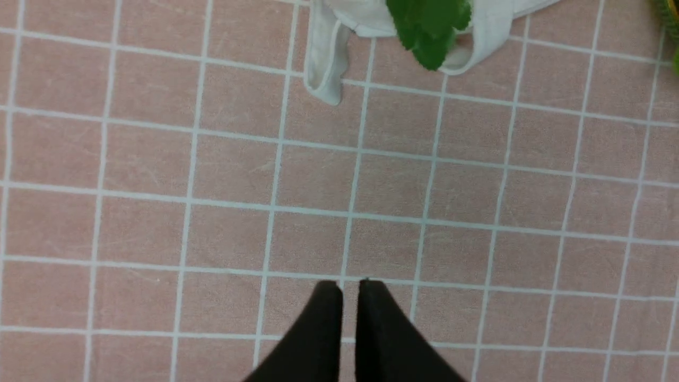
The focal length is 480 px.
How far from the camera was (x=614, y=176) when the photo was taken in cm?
31.8

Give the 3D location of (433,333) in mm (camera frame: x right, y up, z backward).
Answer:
(59, -88, -307)

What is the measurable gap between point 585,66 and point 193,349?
0.300 meters

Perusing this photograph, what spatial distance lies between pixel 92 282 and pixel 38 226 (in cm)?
4.1

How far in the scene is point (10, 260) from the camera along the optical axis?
26.0 cm

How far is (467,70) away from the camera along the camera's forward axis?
0.968ft

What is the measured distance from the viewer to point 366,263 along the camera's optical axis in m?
0.295

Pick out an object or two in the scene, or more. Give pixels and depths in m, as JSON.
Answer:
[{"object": "bag strap", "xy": [323, 63], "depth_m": 0.267}]

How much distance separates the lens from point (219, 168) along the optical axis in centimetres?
27.4

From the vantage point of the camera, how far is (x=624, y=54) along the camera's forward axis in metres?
0.312

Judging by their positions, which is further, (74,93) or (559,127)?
(559,127)

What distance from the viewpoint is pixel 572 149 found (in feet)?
1.020

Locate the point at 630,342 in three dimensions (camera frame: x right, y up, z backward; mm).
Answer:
(200, -101, -332)

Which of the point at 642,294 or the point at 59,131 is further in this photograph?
the point at 642,294

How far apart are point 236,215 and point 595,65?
0.245 meters

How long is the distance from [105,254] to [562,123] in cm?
28.7

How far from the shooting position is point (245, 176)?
0.910 feet
